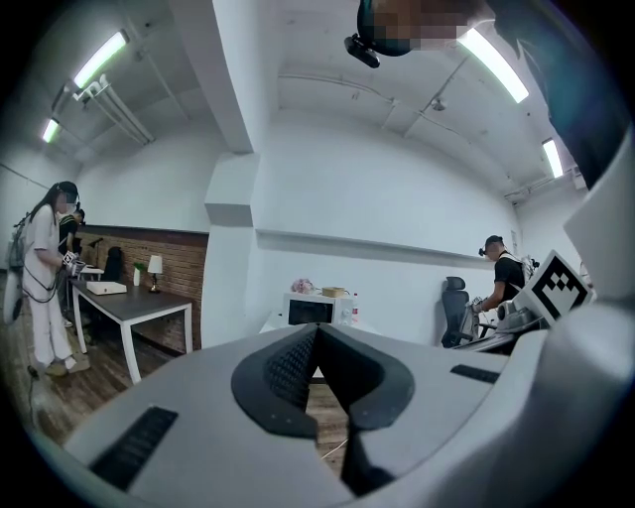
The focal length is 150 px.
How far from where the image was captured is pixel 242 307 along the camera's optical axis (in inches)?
43.55

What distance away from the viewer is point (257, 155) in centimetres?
114.7

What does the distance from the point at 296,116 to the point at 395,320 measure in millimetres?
2640

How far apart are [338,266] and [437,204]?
1466 millimetres

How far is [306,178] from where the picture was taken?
1.347 m

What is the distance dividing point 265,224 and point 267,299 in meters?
0.671

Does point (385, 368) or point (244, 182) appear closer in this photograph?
point (385, 368)

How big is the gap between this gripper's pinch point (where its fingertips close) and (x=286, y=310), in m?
0.868

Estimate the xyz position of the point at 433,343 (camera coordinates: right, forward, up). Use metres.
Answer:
(1.475, 1.400, -1.161)

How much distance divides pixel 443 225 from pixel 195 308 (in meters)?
2.905

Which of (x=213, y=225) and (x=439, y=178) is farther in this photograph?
(x=439, y=178)

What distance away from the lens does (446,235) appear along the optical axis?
1.456m

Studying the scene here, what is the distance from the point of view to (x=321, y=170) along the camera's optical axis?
1.377 metres

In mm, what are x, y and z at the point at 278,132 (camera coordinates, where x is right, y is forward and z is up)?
(-413, 1400, 1341)

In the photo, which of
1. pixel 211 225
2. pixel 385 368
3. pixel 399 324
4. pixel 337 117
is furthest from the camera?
pixel 337 117

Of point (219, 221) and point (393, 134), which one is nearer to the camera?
point (219, 221)

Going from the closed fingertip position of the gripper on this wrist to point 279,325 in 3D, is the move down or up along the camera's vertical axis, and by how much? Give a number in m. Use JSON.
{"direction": "down", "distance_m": 0.459}

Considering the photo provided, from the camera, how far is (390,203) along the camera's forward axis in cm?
140.8

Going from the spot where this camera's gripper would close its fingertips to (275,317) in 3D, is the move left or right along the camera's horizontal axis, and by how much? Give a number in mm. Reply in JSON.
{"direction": "left", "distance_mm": 332}

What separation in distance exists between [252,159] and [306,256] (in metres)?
1.008

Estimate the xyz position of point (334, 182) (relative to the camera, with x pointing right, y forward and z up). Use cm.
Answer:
(19.3, 137.2, 67.4)

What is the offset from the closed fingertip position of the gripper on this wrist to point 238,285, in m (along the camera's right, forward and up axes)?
(-0.631, 1.017, -0.226)

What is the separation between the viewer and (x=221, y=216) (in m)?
1.140

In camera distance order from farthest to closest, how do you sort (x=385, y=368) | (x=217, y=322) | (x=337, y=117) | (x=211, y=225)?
1. (x=337, y=117)
2. (x=211, y=225)
3. (x=217, y=322)
4. (x=385, y=368)

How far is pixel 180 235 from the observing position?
4.253 ft

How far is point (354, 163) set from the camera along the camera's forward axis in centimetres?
143.3

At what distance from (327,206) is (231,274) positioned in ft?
3.347
